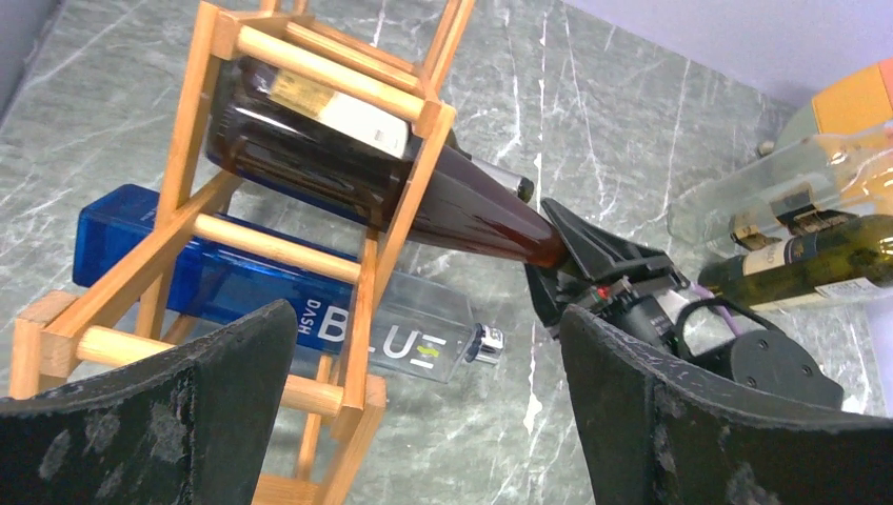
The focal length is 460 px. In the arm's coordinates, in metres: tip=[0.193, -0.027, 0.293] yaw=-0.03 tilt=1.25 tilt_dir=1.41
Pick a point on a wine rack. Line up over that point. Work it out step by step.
Wine rack: pixel (66, 336)
Going straight down, the gripper lands at: (335, 362)
Error right in the picture ≈ -0.113 m
Error up in the picture ≈ -0.009 m (measured in the arm's xy plane; from this camera angle, the point appears above the landing spot)
Picture right, in the arm's axes = (cos(yaw), sin(yaw)) = (cos(-0.03), sin(-0.03)) = (1.000, -0.030)
Picture up, in the arm's axes = (-sin(yaw), cos(yaw)) = (0.030, 1.000)
Move = error right × picture right + error up × picture up = -0.113 × (1.000, -0.030) + (-0.009) × (0.030, 1.000) = (-0.113, -0.006) m
New position = tip + move = (0.193, -0.027) + (-0.113, -0.006) = (0.080, -0.033) m
Distance to move = √((-0.113)² + (-0.006)²) = 0.113 m
Lined up before the move (within 0.02 m)? 0.113 ≥ 0.02, so no
